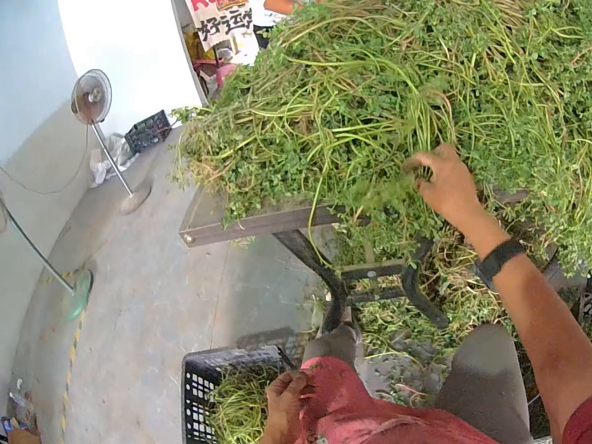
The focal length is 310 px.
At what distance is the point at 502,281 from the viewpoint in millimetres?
273

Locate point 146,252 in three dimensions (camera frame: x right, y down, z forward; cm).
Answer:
(-93.3, 15.9, 170.4)

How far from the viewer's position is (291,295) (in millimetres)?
1249

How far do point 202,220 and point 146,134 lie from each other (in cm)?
336.8

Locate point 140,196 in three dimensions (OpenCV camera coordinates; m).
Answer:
(-1.345, -0.233, 2.361)

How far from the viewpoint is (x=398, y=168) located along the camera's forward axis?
0.442 m

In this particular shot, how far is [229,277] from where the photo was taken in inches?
55.45

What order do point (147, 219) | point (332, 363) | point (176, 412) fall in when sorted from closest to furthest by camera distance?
point (332, 363) → point (176, 412) → point (147, 219)

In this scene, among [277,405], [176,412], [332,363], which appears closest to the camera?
[277,405]

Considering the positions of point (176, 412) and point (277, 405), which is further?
point (176, 412)

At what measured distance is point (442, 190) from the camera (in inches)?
13.79

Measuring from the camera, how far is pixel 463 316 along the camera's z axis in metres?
0.954

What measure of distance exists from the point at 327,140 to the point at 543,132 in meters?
0.397

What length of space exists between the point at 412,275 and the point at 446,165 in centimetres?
47.0

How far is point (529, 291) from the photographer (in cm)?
24.0

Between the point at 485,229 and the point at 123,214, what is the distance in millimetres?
2484

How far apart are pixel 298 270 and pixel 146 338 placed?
0.842 metres

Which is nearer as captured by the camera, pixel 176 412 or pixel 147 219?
pixel 176 412

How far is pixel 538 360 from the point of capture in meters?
0.214

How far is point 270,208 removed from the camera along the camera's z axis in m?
0.533

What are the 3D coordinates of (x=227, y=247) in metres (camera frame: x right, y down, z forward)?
(-0.360, 0.125, 1.553)

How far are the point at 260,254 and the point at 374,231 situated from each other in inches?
31.40
